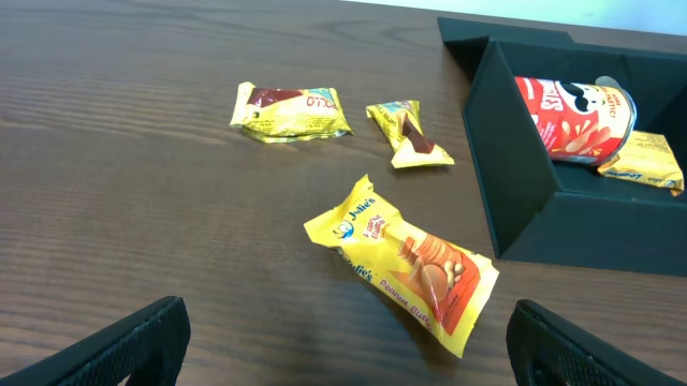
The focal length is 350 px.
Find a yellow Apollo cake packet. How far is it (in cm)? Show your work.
Pixel: (282, 116)
Opposite edges: (234, 110), (343, 118)
Apparent size = sqrt((343 - 234)^2 + (118 - 110)^2) = 109 px
True size ≈ 9.5 cm
Depth = focal length * true size / apparent size = 350 * 9.5 / 109 = 30.5 cm
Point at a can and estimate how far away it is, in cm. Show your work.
Pixel: (583, 114)
Opposite edges: (569, 161), (577, 83)
Apparent size = sqrt((577 - 569)^2 + (161 - 83)^2) = 78 px
True size ≈ 6.4 cm
Depth = focal length * true size / apparent size = 350 * 6.4 / 78 = 28.7 cm
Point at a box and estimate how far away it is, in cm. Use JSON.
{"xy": [573, 218], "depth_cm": 20.8}
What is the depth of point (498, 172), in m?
0.272
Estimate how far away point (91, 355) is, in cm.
6.2
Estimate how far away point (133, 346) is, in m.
0.073
